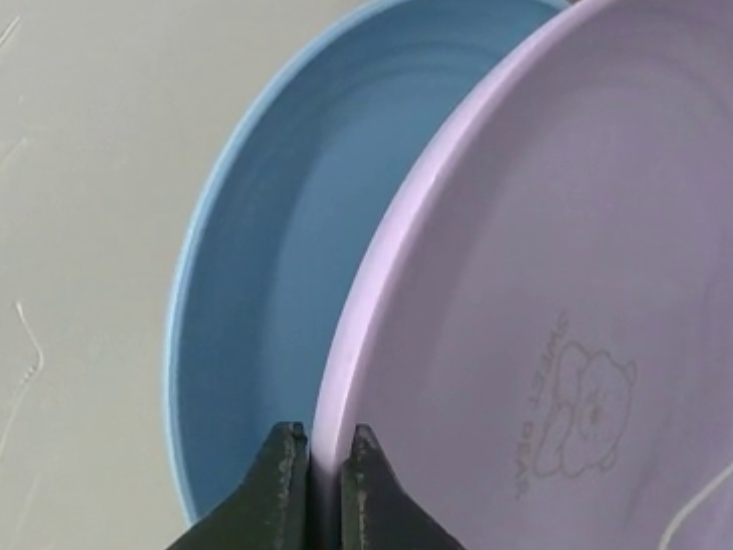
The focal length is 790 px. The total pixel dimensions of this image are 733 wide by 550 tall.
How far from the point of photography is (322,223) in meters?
0.203

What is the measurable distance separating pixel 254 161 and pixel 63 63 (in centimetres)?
25.3

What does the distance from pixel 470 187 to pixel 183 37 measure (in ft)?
1.075

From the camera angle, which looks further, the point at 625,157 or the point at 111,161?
the point at 111,161

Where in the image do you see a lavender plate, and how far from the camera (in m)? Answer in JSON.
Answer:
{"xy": [613, 241], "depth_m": 0.183}

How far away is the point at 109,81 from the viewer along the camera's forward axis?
40.9cm

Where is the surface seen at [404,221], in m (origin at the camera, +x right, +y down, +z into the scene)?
(0.006, -0.008, 0.124)

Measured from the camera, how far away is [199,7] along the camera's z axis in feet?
1.440

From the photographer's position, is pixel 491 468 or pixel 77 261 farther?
pixel 77 261

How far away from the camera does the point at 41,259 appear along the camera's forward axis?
1.299 feet

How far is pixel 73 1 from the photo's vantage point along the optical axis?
39.1cm

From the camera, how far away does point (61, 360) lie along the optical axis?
0.410 meters

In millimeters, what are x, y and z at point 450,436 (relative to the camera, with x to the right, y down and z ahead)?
(17, 33, 159)

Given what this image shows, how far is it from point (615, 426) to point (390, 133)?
0.309 feet

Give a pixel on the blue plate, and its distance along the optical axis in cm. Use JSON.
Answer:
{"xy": [262, 201], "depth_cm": 19.0}

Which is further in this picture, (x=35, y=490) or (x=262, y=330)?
(x=35, y=490)

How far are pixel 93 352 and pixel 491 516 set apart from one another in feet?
1.013

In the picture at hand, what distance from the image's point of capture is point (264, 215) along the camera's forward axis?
0.628ft

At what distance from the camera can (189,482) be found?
0.180 metres
